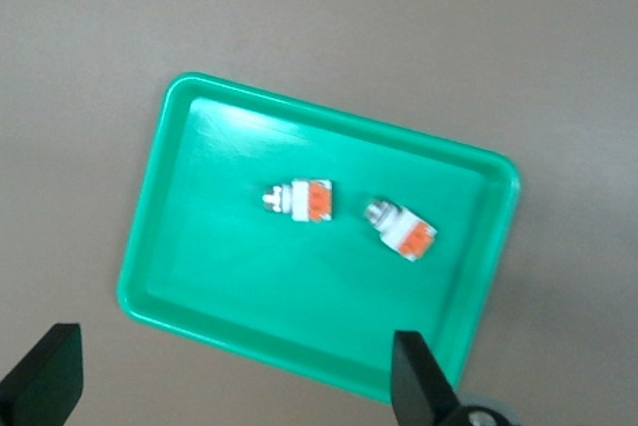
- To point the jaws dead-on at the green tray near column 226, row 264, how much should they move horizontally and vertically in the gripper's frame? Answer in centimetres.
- Move the gripper 3.5 centimetres to the left and 7.4 centimetres down.
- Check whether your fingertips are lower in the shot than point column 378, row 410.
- No.
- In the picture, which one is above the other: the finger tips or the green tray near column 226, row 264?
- In the picture, the green tray near column 226, row 264 is above the finger tips.
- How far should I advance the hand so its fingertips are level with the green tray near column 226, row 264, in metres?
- Approximately 0.361 metres.
